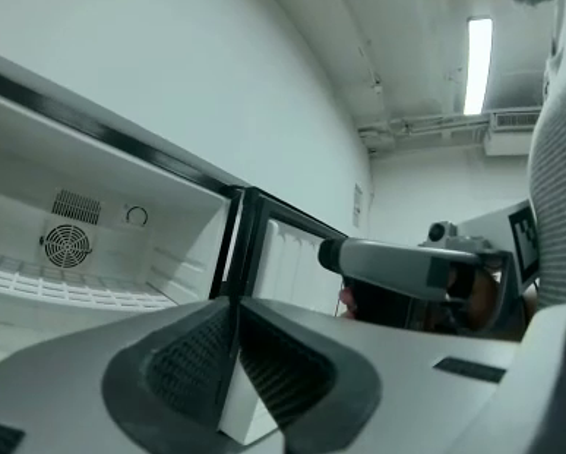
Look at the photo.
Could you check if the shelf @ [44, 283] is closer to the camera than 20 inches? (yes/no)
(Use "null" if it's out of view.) Yes
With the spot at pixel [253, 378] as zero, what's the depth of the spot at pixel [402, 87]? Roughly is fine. ~87 inches
